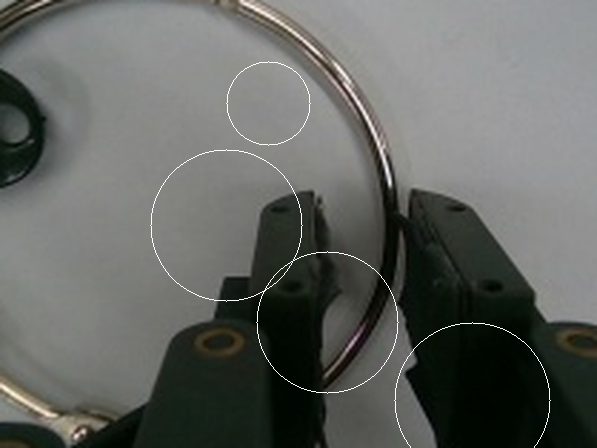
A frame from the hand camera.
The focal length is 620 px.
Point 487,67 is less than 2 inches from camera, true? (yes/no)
No
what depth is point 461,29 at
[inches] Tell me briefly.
The camera sees point 461,29 at a depth of 4.2 inches.
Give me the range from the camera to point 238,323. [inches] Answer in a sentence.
The estimated depth of point 238,323 from the camera is 2.9 inches.
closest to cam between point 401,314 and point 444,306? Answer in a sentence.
Comparing how far point 401,314 and point 444,306 are from the camera, the nearer is point 444,306.
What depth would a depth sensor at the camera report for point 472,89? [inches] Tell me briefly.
Point 472,89 lies at roughly 4.2 inches from the camera.
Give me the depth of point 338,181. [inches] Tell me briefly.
The depth at point 338,181 is 4.4 inches.
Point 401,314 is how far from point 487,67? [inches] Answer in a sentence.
The segment joining point 487,67 and point 401,314 has a length of 1.9 inches.
